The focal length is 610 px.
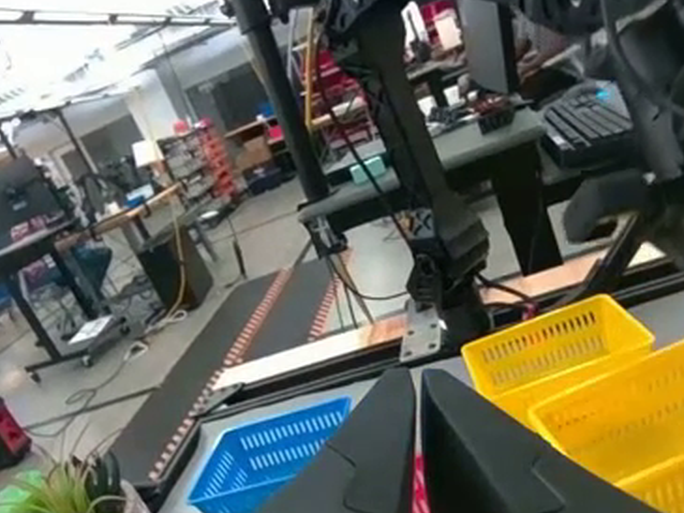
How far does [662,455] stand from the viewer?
453mm

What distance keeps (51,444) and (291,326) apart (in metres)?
1.344

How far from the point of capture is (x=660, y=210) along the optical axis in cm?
39.6

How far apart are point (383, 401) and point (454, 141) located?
1075mm

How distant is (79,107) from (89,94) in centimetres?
12.9

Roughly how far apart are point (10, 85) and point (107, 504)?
4.924 meters

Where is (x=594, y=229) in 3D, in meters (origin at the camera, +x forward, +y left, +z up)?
(0.400, -0.169, 0.018)

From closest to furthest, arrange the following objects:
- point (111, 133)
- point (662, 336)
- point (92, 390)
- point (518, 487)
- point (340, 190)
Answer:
1. point (518, 487)
2. point (662, 336)
3. point (340, 190)
4. point (92, 390)
5. point (111, 133)

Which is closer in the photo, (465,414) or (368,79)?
(465,414)

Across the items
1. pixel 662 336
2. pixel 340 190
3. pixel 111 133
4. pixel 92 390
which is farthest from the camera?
pixel 111 133

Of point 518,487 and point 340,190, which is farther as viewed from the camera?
point 340,190

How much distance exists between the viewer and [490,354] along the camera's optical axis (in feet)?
2.007

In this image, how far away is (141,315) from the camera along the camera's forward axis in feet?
14.509

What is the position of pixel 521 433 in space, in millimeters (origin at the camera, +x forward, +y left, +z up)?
(76, -23, -23)

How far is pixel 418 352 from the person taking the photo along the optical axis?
740 mm

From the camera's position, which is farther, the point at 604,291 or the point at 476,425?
the point at 604,291

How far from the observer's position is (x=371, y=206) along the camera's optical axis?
112.9cm

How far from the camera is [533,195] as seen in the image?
1038mm

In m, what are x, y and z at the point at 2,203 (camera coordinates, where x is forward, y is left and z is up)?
(3.875, 2.126, 0.330)

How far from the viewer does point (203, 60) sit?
5043 millimetres

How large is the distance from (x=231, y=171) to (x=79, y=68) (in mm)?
1353

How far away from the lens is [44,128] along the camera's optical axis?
469.0 cm
